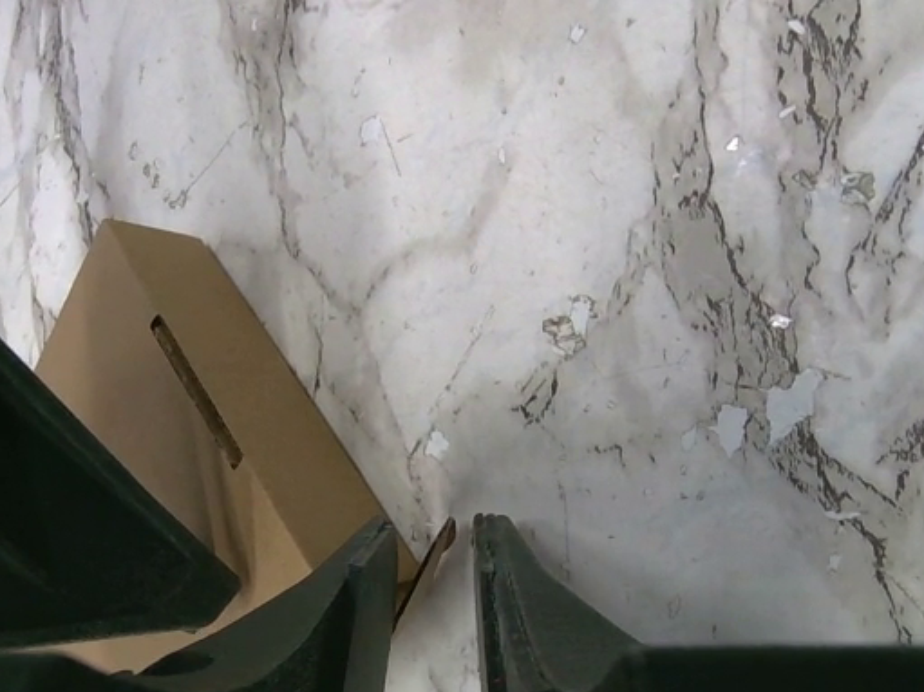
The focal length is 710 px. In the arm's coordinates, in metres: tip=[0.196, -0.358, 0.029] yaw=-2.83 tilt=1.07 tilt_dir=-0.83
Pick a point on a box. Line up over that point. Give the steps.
Box: at (160, 356)
Where the gripper would land: (476, 526)
Gap right in the image ~ -0.069 m
Gap up in the image ~ 0.041 m
Image right, in the arm's axes = (cos(yaw), sin(yaw)) = (cos(-2.83), sin(-2.83)) = (-0.952, -0.307)
Image up, in the arm's axes = (-sin(yaw), cos(yaw)) = (0.307, -0.952)
Move = gap right * image right + gap up * image up = -0.069 * (-0.952, -0.307) + 0.041 * (0.307, -0.952) = (0.078, -0.018) m
New position = tip + move = (0.196, -0.358) + (0.078, -0.018) = (0.274, -0.376) m
Distance to move = sqrt(0.078**2 + (-0.018)**2) = 0.080 m
Lined up already (within 0.02 m)? 0.080 >= 0.02, so no
